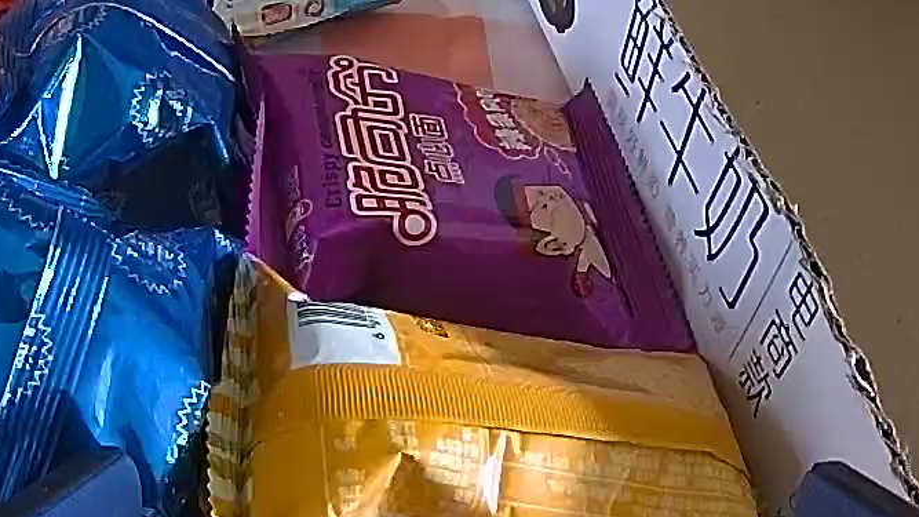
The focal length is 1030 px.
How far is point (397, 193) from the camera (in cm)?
23.2
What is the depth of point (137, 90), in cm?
22.0
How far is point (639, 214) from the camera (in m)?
0.272
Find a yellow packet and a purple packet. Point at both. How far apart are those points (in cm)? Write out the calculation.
Yellow packet: at (455, 468), depth ≈ 17.1 cm
Purple packet: at (416, 195), depth ≈ 23.4 cm
Gap in the image plane ≈ 4.9 cm
Depth gap = 23.4 - 17.1 = 6.3 cm
Total distance = √(gap in the image plane² + depth gap²) = √(4.9² + 6.3²) = 8.0 cm
